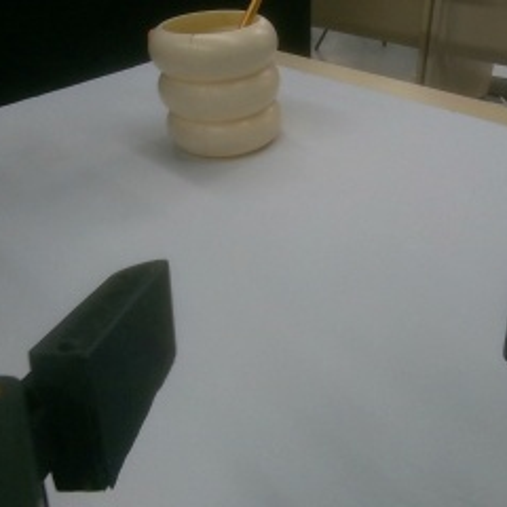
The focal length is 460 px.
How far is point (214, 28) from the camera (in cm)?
39.8
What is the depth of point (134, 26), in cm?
97.3
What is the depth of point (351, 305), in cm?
25.3
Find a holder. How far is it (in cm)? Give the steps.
Pixel: (216, 81)
Opposite edges: (162, 94), (278, 71)
Apparent span = √((278 - 162)² + (94 - 71)²) = 118 px
Real span ≈ 9.6 cm
Distance = focal length · real span / apparent span = 460 · 9.6 / 118 = 37.4 cm
